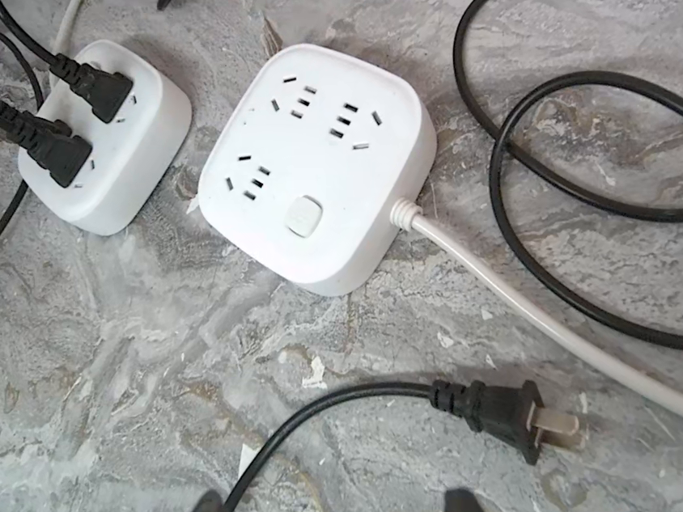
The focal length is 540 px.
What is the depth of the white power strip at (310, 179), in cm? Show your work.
Actual span: about 9.7 cm
Edge pixels: (263, 263), (375, 67)
Apparent span = sqrt((375 - 263)^2 + (263 - 67)^2) = 226 px
Depth = focal length * actual span / apparent span = 540 * 9.7 / 226 = 23.2 cm
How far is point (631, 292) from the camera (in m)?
0.20
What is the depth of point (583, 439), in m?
0.20
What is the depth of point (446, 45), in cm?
27.2
